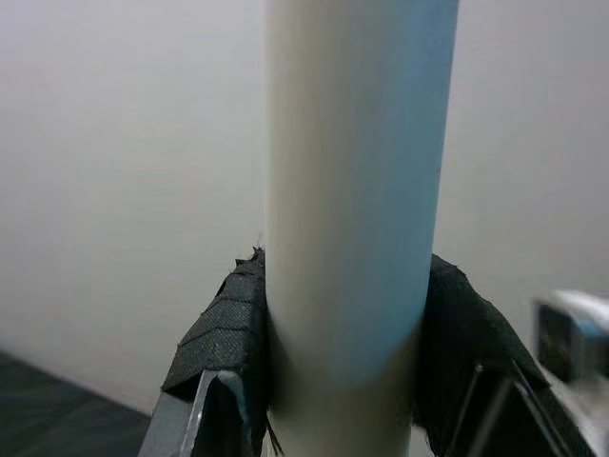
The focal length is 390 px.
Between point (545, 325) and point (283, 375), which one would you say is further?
point (545, 325)

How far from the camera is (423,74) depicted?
6.0 cm

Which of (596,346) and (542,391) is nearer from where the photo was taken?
(542,391)

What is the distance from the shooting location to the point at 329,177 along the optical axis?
0.06 meters

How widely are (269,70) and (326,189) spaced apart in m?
0.02

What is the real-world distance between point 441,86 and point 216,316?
0.177 feet

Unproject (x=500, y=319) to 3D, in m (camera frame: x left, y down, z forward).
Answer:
(-0.033, 0.016, 0.068)

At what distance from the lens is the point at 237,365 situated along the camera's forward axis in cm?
6.1

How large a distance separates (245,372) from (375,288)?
0.081 feet

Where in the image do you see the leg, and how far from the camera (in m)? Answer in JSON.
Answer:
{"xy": [357, 191], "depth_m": 0.062}

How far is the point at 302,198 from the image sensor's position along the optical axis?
64mm

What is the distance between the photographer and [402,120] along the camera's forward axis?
2.38 inches

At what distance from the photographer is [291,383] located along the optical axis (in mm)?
74

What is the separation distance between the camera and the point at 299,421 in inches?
2.98

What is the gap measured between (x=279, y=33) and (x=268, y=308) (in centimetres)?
4.8

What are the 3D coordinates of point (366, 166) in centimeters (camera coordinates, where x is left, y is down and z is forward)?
(-0.9, -1.0, 6.1)

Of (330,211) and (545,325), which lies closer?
(330,211)

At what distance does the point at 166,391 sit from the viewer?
6.1 centimetres
